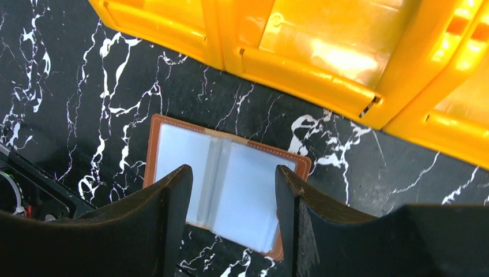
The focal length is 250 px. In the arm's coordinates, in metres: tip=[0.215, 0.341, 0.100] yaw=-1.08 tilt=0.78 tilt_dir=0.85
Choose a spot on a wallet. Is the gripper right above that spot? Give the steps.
Wallet: pixel (233, 163)
Going straight down, the gripper lands at: (263, 148)
Error right in the picture ≈ -0.026 m
Error up in the picture ≈ -0.013 m
Picture right, in the arm's axes = (cos(yaw), sin(yaw)) = (cos(-1.08), sin(-1.08)) = (0.471, -0.882)
Picture up, in the arm's axes = (-sin(yaw), cos(yaw)) = (0.882, 0.471)
Move = error right × picture right + error up × picture up = -0.026 × (0.471, -0.882) + (-0.013) × (0.882, 0.471) = (-0.024, 0.017) m
Target = tip + move = (0.215, 0.341) + (-0.024, 0.017) = (0.191, 0.358) m
Length of the move = √((-0.024)² + 0.017²) = 0.029 m
Lined up (within 0.02 m)? 0.029 ≥ 0.02, so no
